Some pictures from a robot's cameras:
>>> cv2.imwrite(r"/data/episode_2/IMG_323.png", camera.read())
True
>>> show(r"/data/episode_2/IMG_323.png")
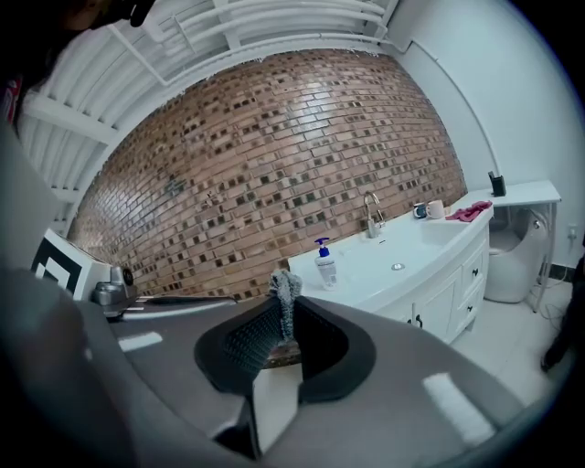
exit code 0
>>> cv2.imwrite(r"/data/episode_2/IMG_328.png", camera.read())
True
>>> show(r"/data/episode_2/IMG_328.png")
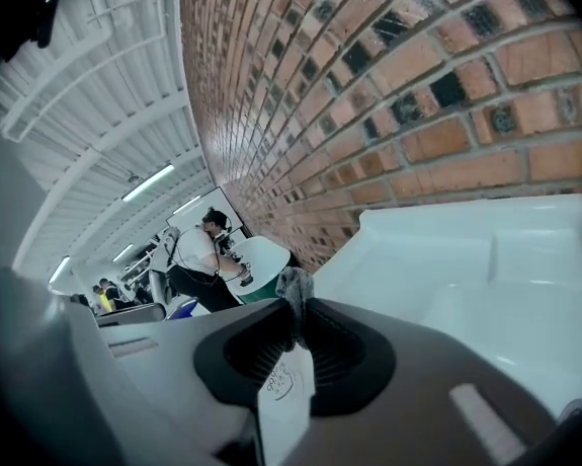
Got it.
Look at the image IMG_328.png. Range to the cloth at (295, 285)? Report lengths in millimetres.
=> 112 millimetres
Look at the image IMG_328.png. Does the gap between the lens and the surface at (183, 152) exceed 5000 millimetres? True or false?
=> false
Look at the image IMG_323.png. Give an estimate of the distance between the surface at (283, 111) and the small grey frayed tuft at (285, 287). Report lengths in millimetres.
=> 1011 millimetres
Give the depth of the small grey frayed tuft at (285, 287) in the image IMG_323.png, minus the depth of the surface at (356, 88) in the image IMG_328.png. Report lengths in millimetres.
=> -85 millimetres
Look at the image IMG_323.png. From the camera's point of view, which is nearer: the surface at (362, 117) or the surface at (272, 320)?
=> the surface at (272, 320)
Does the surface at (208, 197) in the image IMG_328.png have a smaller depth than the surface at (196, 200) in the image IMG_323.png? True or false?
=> false
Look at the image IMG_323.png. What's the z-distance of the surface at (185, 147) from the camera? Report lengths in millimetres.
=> 730 millimetres
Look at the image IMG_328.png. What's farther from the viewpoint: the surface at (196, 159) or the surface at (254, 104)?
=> the surface at (196, 159)
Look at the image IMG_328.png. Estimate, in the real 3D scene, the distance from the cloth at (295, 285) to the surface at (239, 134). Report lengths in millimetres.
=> 865 millimetres
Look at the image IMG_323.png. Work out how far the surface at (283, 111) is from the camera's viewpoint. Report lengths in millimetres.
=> 718 millimetres
